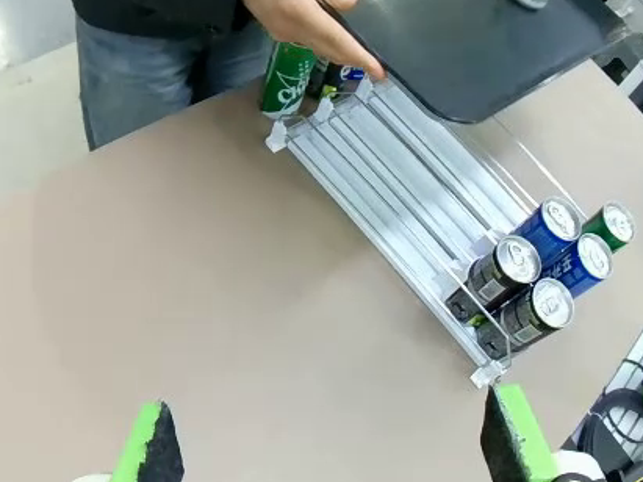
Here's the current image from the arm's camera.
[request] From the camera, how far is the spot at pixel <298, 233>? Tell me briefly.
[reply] The depth is 24.7 inches.
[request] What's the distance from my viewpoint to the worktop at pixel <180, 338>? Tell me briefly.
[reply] Roughly 21.1 inches from the viewpoint.
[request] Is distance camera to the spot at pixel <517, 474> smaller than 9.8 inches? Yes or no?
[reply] yes
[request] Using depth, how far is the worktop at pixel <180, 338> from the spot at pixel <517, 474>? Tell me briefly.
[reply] It's about 18.3 inches.
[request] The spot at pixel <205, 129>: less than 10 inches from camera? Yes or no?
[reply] no
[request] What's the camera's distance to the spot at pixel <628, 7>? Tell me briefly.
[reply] 123.4 inches.
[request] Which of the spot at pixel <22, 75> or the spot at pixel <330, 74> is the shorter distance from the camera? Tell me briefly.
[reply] The closer one is the spot at pixel <330, 74>.
